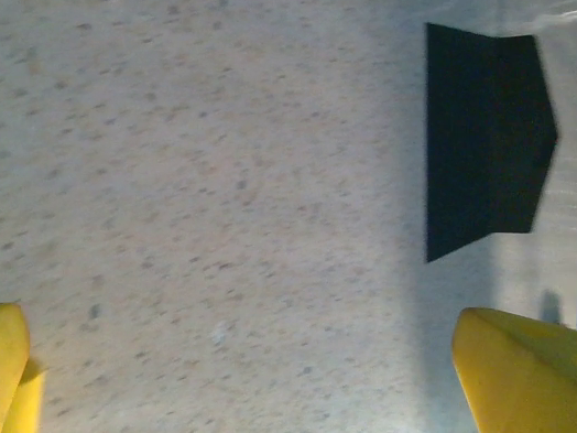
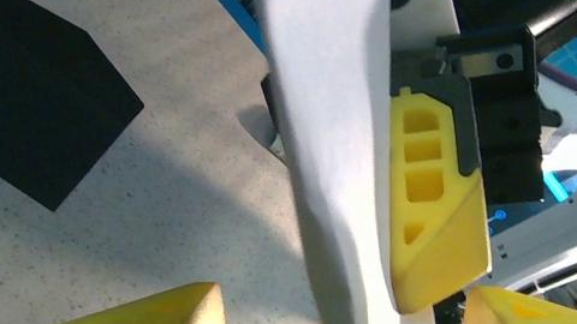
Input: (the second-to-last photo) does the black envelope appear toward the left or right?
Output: right
